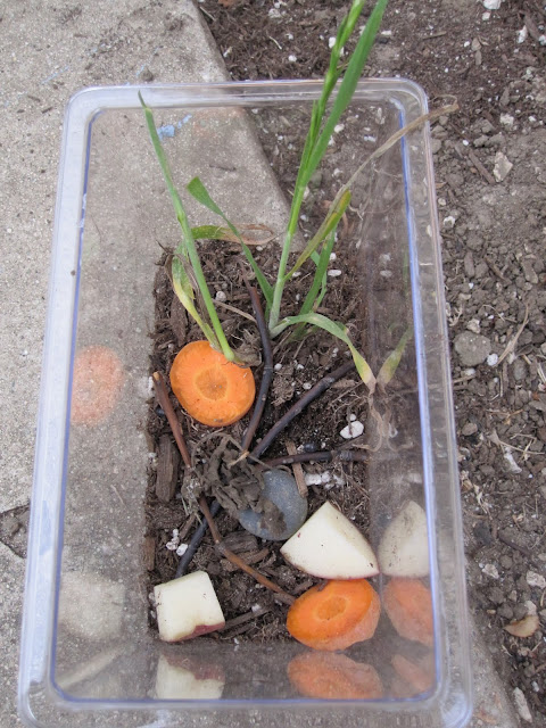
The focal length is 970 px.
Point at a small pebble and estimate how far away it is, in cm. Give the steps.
Location: (284, 504)
Edge pixels: (261, 537), (292, 478)
Size in pixels = √((292 - 261)² + (537 - 478)²) = 67 px
Real size ≈ 2.6 cm
Distance from the camera = focal length × real size / size in pixels = 970 × 2.6 / 67 = 37.6 cm
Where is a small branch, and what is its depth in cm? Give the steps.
Location: (266, 369)
Edge pixels: (243, 273), (243, 453)
Size in pixels = 453 - 273 = 180 px
Real size ≈ 7.2 cm
Distance from the camera = focal length × real size / size in pixels = 970 × 7.2 / 180 = 38.8 cm
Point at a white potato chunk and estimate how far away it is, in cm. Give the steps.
Location: (331, 547)
Edge pixels: (294, 535), (377, 563)
Size in pixels = √((377 - 294)² + (563 - 535)²) = 88 px
Real size ≈ 3.4 cm
Distance from the camera = focal length × real size / size in pixels = 970 × 3.4 / 88 = 37.5 cm
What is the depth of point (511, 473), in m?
0.429
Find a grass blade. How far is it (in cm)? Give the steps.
Location: (187, 237)
Edge pixels: (139, 91), (228, 360)
Size in pixels = √((228 - 139)² + (360 - 91)²) = 283 px
Real size ≈ 9.7 cm
Distance from the camera = focal length × real size / size in pixels = 970 × 9.7 / 283 = 33.2 cm
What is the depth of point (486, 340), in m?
0.437
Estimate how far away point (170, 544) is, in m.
0.387
